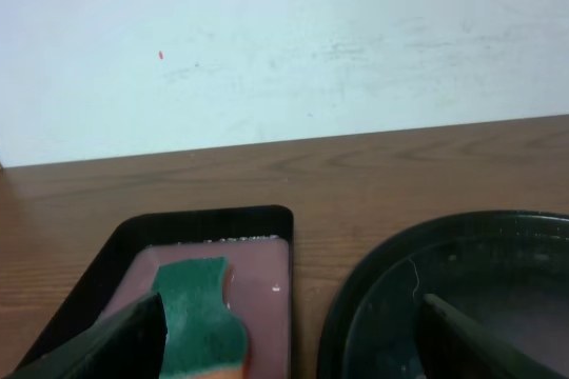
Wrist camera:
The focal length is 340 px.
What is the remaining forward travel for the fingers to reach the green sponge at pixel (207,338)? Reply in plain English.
The forward offset of the green sponge at pixel (207,338) from the gripper's fingertips along the gripper's axis is 4.0 in.
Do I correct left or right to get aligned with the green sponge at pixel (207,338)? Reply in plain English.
To line up with the green sponge at pixel (207,338), the gripper must shift left.
